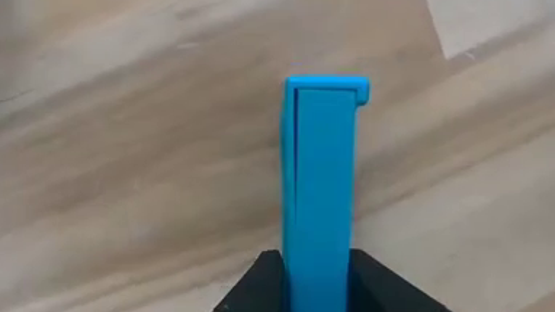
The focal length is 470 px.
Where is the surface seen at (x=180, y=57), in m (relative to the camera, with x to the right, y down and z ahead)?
(-0.025, -0.026, 0.126)

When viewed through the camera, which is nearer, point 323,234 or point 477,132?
point 323,234

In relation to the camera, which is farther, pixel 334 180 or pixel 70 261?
pixel 70 261

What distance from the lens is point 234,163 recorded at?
5.11 inches

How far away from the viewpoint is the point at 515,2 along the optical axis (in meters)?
0.133

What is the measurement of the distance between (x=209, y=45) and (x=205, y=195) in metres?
0.040

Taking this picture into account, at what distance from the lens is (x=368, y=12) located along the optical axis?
12.9cm

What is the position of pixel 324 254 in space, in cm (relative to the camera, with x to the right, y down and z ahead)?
(0.9, 2.0, 9.3)

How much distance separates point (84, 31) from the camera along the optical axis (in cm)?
12.2

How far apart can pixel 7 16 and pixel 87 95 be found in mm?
27

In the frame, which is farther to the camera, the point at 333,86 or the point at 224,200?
the point at 224,200

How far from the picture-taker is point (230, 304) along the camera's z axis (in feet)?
0.249

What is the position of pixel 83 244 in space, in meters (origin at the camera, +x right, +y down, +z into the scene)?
(-0.053, 0.024, 0.128)

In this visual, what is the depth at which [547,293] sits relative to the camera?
0.144 metres

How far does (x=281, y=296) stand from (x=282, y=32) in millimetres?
74

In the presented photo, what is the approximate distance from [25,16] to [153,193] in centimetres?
5.5

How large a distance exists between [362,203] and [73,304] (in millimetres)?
86

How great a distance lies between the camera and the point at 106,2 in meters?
0.122

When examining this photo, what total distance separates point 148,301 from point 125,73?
2.48 inches

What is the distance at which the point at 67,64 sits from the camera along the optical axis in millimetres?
123

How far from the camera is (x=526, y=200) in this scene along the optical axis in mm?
140
